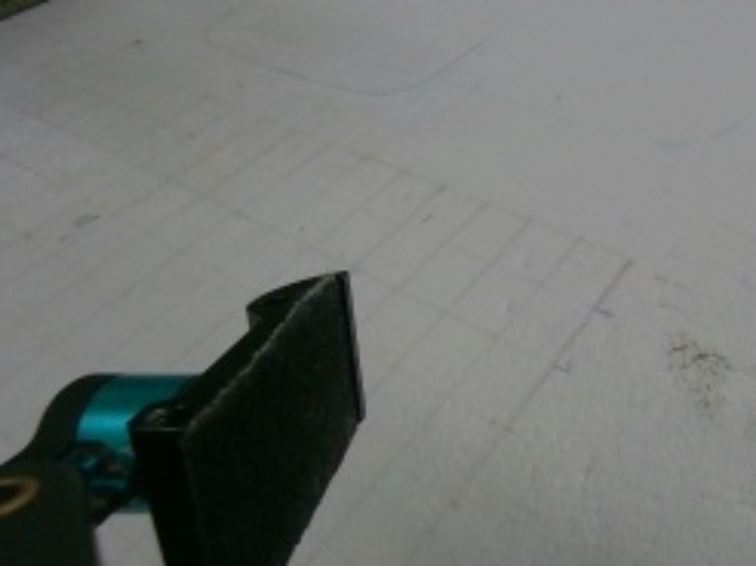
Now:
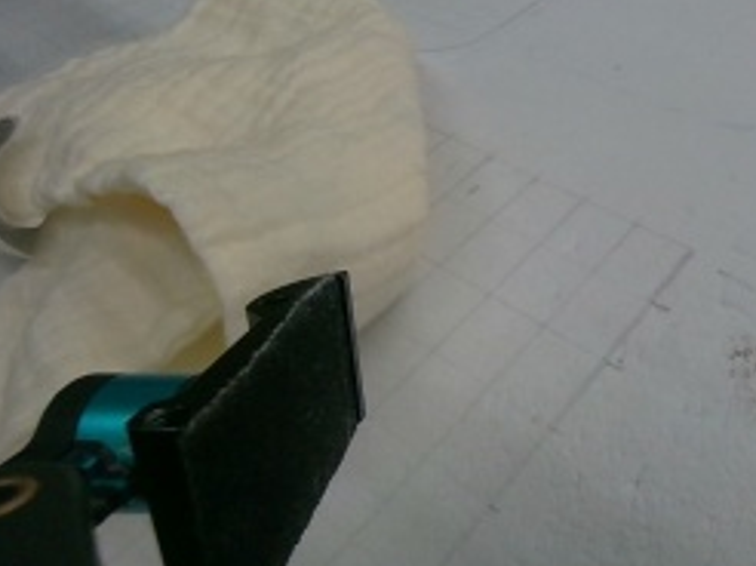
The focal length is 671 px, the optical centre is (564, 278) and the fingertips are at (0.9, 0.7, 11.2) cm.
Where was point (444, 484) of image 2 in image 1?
[408, 486]
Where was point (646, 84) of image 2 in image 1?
[585, 111]
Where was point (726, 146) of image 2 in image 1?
[660, 163]
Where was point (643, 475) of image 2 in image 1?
[592, 464]
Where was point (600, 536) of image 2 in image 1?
[554, 522]
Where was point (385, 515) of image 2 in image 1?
[355, 518]
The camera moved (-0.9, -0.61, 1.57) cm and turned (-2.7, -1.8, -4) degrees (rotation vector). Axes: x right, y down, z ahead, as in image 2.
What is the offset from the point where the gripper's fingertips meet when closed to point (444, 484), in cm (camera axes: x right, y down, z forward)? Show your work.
Match in image 1: (408, 486)
Lens distortion: small
Without the rotation = (408, 486) rotated by (2.7, 1.8, 4) degrees = (419, 440)
Parallax in y = 440 - 484 = -44 px
Pixels from centre = 440 - 278 = 162 px
Depth = (focal length * move down - pixels from centre * move ahead) / parallax = (671 * (-0.61) - 162 * 1.57) / (-44) = (-409.31 - 254.34) / (-44) = -663.65 / (-44) = 15.1 cm
Right of the camera = (x - centre x) * depth / focal length = (444 - 564) * 15.1 / 671 = -2.7 cm
Down from the camera = (y - centre y) * depth / focal length = (484 - 278) * 15.1 / 671 = 4.6 cm
From the fingertips = (right, down, depth) - fingertips = (-2.7, 4.6, 15.1) - (0.9, 0.7, 11.2) = (-3.6, 3.9, 3.9) cm
Between the fingers? no
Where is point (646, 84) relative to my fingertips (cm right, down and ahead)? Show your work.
Match in image 1: (585, 111)
Lens distortion: small
Without the rotation = (585, 111) rotated by (2.7, 1.8, 4) degrees = (619, 79)
Parallax in x = 619 - 646 = -27 px
Pixels from centre = 619 - 564 = 55 px
Depth = (focal length * move right - pixels from centre * move ahead) / parallax = (671 * (-0.9) - 55 * 1.57) / (-27) = (-603.9 - 86.35) / (-27) = -690.25 / (-27) = 25.6 cm
Right of the camera = (x - centre x) * depth / focal length = (646 - 564) * 25.6 / 671 = 3.1 cm
Down from the camera = (y - centre y) * depth / focal length = (84 - 278) * 25.6 / 671 = -7.4 cm
From the fingertips = (right, down, depth) - fingertips = (3.1, -7.4, 25.6) - (0.9, 0.7, 11.2) = (2.2, -8.1, 14.4) cm
Between the fingers? no
